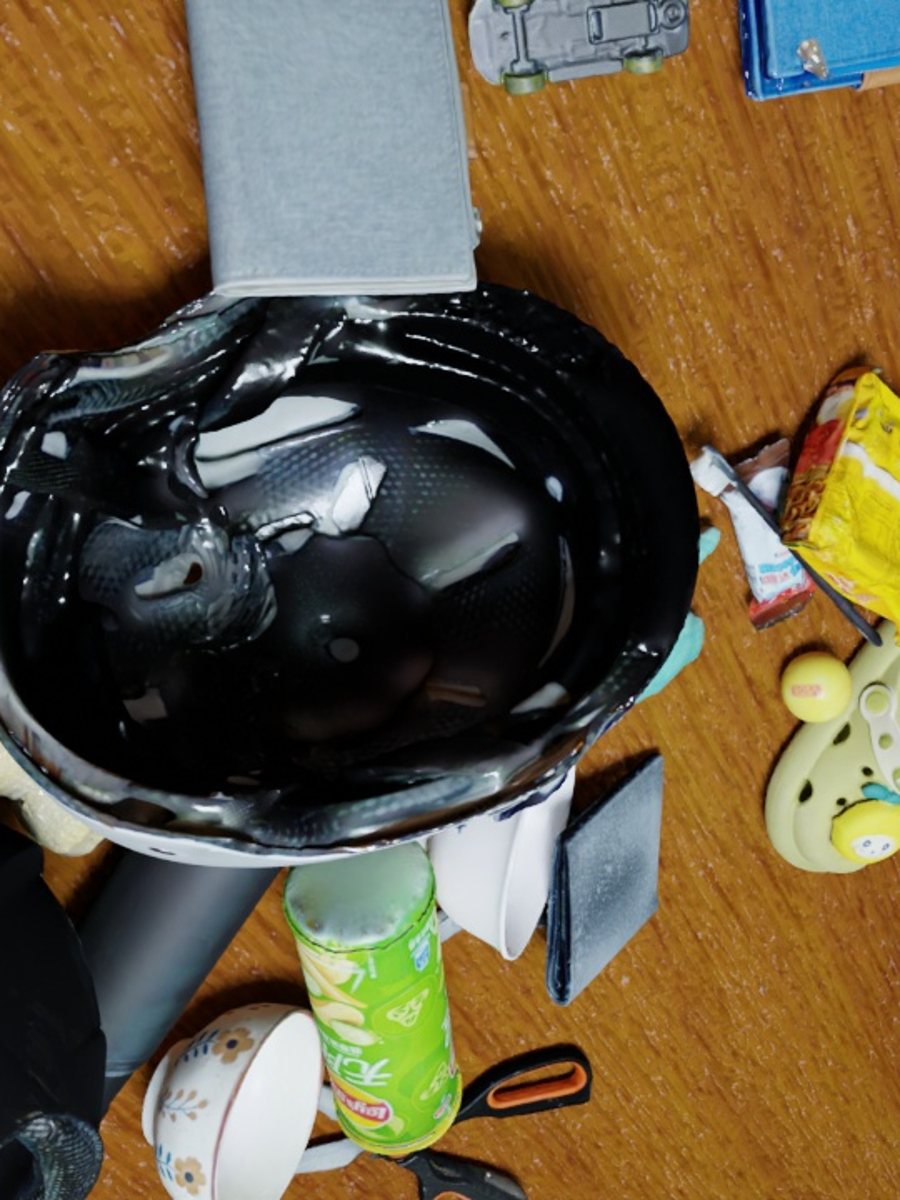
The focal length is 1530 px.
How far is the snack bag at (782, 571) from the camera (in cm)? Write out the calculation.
Opposite edges: (757, 450), (785, 620)
True span across the view ≈ 9.0 cm
Span in pixels = sqrt((785 - 757)^2 + (620 - 450)^2) = 172 px
Distance = focal length * true span / span in pixels = 1530 * 9.0 / 172 = 80.1 cm
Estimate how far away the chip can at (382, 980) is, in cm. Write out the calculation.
Opposite edges: (351, 857), (412, 1152)
True span across the view ≈ 15.4 cm
Span in pixels = sqrt((412 - 351)^2 + (1152 - 857)^2) = 301 px
Distance = focal length * true span / span in pixels = 1530 * 15.4 / 301 = 78.3 cm
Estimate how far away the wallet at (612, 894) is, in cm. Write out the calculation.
Opposite edges: (654, 752), (559, 1005)
True span across the view ≈ 15.0 cm
Span in pixels = sqrt((654 - 559)^2 + (1005 - 752)^2) = 270 px
Distance = focal length * true span / span in pixels = 1530 * 15.0 / 270 = 85.0 cm
